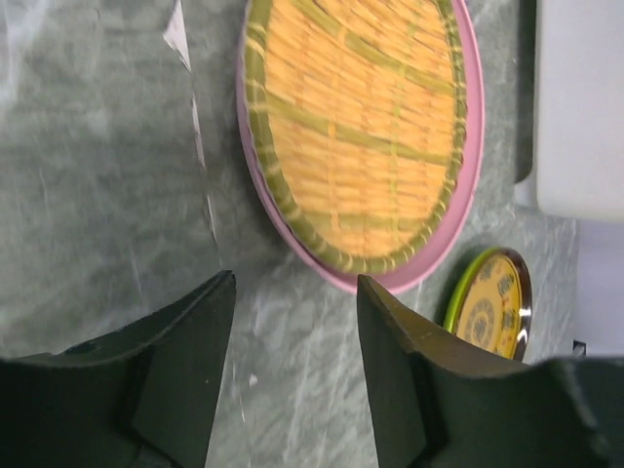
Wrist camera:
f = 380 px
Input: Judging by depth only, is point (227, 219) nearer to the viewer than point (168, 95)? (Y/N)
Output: N
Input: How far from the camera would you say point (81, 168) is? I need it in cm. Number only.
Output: 13.4
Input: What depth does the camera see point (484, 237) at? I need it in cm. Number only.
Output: 35.3
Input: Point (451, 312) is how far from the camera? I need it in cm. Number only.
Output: 29.3
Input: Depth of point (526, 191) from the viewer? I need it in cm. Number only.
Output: 38.4
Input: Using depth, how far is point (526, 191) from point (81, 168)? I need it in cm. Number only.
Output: 39.0
